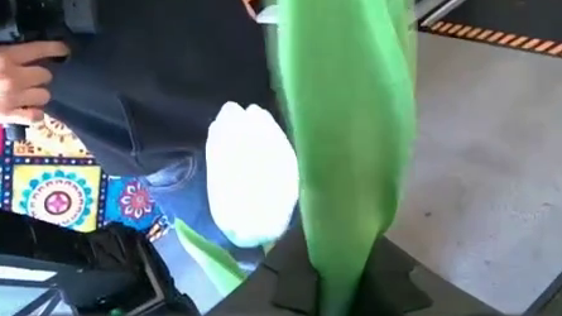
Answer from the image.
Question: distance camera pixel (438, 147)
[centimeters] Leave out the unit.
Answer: 180.8

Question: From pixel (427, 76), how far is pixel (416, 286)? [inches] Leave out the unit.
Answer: 93.5

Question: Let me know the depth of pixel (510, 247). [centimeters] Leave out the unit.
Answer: 134.2

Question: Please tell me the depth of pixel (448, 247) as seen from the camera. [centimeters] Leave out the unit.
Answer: 142.2

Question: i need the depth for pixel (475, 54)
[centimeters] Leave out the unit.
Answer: 224.3

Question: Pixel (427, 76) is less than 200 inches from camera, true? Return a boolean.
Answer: true

